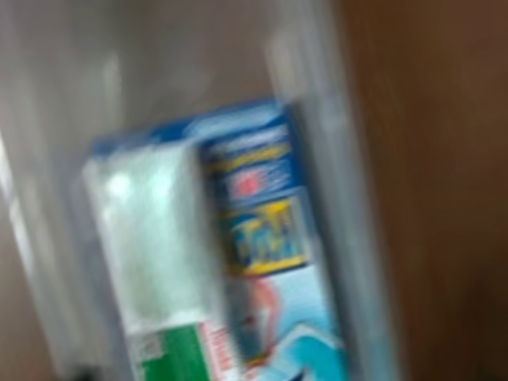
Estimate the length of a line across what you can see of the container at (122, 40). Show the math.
Actual size: about 20.9 cm
Edge pixels: (21, 257), (365, 186)
Apparent size = sqrt((365 - 21)^2 + (257 - 186)^2) = 351 px
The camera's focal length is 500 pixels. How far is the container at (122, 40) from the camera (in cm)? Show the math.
Distance = focal length * actual size / apparent size = 500 * 20.9 / 351 = 29.8 cm
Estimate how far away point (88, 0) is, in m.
0.280
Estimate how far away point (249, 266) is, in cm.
26.9
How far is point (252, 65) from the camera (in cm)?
29.1
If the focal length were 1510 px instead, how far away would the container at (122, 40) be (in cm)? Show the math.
Distance = focal length * actual size / apparent size = 1510 * 20.9 / 351 = 89.9 cm
